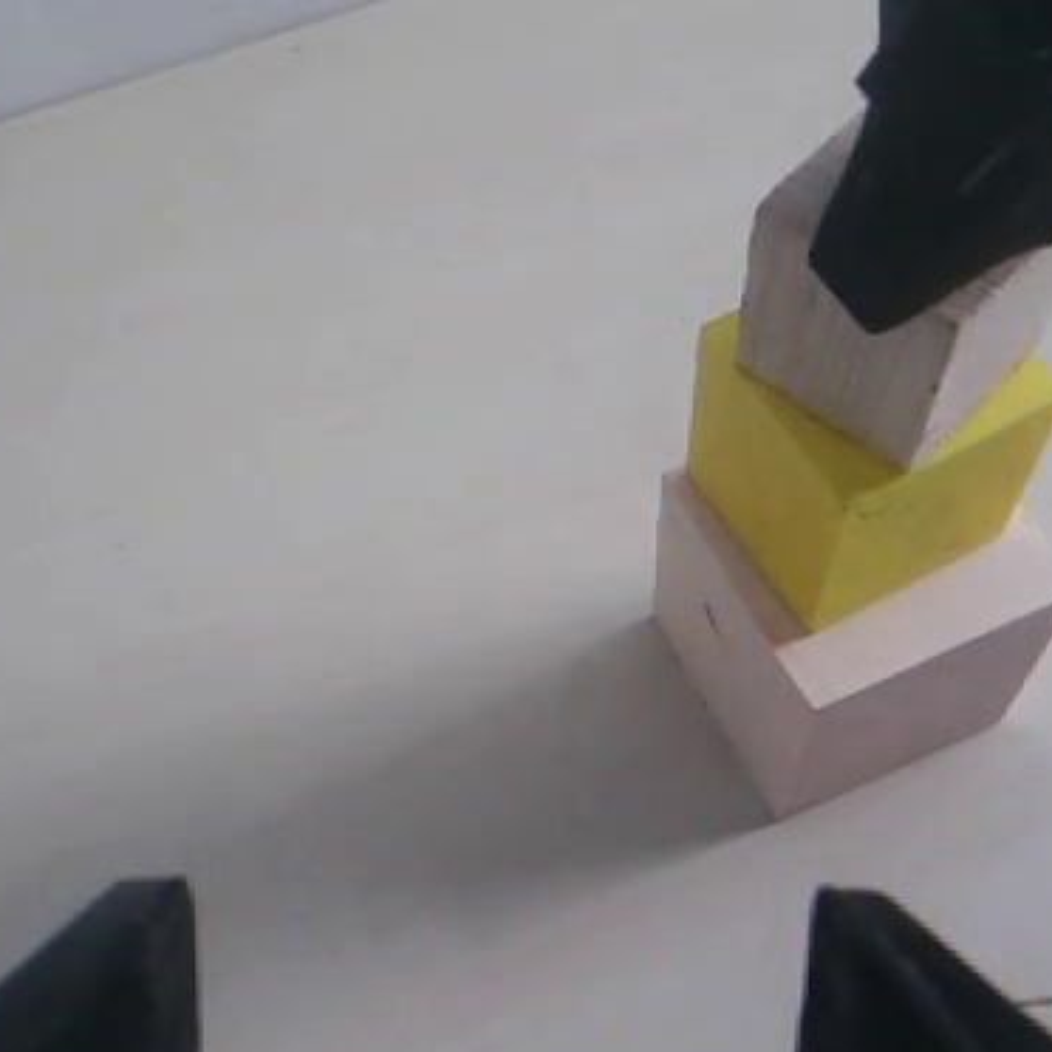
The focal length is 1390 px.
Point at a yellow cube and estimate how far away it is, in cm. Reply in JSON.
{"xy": [838, 524], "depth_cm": 31.1}
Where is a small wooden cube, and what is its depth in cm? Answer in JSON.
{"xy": [846, 705], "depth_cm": 35.3}
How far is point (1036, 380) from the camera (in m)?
0.314
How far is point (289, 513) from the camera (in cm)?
48.2
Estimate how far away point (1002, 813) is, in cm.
41.1
